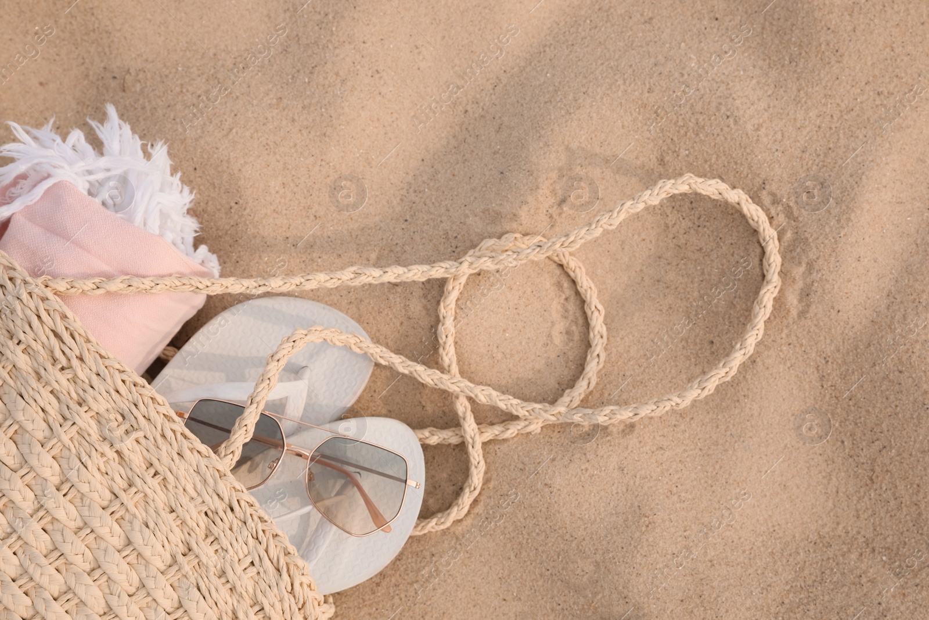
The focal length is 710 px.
Tell me the distance between the camera and the braided rope strap loop at (447, 330).

42.9 cm

What depth would a depth sensor at the camera report for the sunglasses?

40.7 cm

Distance from camera to the gold sunglasses frame: does it exceed 17 cm?

Yes

how far is it the braided rope strap loop at (447, 330) to the tinted sunglasses lens at (357, 484)

10.4 cm

What is the distance between the camera and the tinted sunglasses lens at (357, 484)?

40.6 cm

Depth reading at the spot at (787, 204)?

43.1 cm

Kindly provide the distance between the flip flop sole at (252, 348) and the sunglasses at (327, 471).

8.9 cm

